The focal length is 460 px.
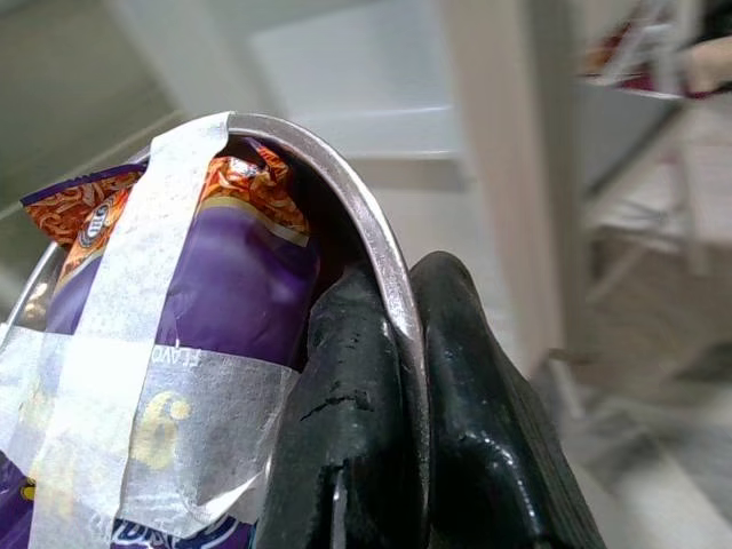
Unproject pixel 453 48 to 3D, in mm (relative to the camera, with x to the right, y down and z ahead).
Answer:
(57, -140, 289)

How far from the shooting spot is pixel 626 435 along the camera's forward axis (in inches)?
32.57

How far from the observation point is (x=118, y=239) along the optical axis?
115mm

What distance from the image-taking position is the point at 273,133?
4.45 inches

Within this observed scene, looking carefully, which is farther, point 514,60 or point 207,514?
point 514,60

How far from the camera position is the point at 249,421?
0.09 m

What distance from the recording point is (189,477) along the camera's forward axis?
8.6cm

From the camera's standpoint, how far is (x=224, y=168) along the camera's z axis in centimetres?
11.0

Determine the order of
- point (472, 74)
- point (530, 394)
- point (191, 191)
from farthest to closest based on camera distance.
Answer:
point (472, 74) → point (191, 191) → point (530, 394)

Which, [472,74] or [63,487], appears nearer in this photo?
[63,487]

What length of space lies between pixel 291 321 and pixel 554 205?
366 mm

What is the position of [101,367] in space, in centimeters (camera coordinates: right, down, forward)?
(-5.8, 2.2, 10.2)

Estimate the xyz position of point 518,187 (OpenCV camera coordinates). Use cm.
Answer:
(12.7, -6.8, 37.5)

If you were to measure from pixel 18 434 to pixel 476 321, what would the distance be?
0.12 metres

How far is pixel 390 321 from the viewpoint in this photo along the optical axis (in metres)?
0.07

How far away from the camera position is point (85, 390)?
0.10 meters

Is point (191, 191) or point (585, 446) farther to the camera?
point (585, 446)

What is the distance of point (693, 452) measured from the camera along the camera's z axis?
2.597 ft

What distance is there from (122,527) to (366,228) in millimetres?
75

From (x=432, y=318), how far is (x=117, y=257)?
8.3 cm

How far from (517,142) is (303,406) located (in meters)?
0.34

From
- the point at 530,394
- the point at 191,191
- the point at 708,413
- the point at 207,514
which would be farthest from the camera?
the point at 708,413
